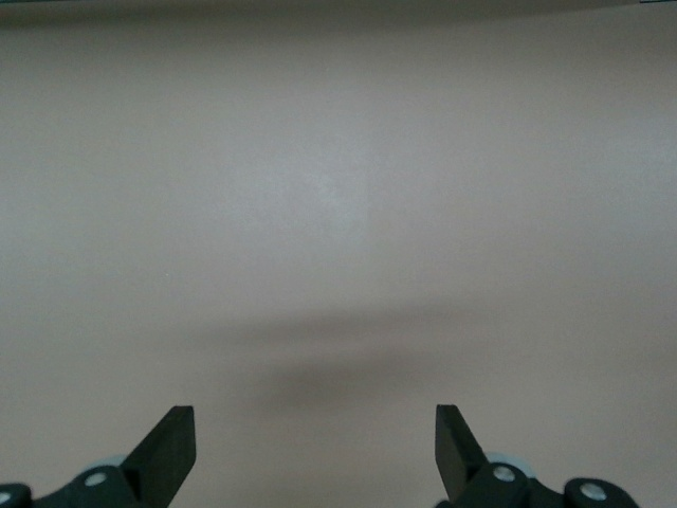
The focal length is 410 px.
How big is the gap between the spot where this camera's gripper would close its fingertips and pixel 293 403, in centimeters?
40.6

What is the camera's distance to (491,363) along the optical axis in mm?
552

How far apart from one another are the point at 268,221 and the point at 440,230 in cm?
22.7

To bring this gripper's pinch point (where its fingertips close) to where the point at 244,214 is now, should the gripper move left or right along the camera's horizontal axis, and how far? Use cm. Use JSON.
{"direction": "left", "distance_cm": 11.6}

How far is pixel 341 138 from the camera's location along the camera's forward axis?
0.533 m

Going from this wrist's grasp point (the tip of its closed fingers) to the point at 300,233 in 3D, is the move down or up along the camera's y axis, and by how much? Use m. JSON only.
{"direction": "up", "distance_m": 0.095}

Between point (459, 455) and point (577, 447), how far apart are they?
0.570 metres

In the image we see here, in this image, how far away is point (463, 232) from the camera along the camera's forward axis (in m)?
0.544

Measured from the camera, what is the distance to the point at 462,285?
547 millimetres

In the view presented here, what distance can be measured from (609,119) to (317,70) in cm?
39.5

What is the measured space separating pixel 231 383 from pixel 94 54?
1.503ft

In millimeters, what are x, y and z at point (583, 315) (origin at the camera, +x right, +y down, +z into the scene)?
(329, 78, 554)

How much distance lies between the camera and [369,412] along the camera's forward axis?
1.802 ft

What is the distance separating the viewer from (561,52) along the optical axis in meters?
0.538

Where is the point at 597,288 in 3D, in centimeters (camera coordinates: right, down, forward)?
(34.8, 4.1, 55.4)

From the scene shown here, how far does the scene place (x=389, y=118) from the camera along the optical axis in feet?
1.753

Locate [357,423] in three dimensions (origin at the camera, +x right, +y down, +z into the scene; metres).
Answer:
(0.020, 0.222, 0.549)

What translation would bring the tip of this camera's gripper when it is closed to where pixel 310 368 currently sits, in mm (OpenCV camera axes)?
(-31, 84, 380)

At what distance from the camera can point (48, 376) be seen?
532mm

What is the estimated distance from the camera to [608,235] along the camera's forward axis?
21.70 inches

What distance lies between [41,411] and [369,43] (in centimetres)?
64.3

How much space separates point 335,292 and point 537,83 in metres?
0.385
